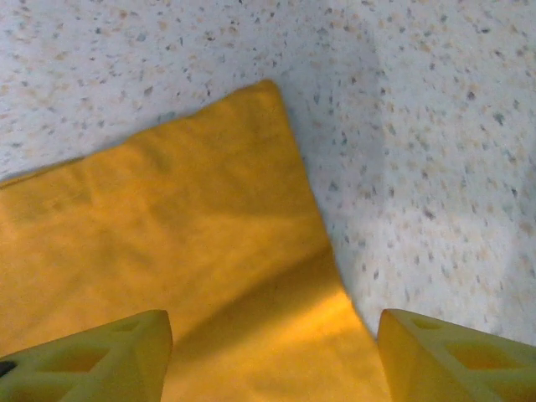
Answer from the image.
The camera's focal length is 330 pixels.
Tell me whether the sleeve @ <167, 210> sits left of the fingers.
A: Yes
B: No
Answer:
A
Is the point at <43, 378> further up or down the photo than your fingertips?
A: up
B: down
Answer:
B
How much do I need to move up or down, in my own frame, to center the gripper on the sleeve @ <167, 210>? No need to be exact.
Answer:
up: 10mm
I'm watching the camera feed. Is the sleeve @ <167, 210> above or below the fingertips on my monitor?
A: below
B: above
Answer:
B
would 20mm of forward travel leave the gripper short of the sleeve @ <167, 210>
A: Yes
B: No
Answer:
A
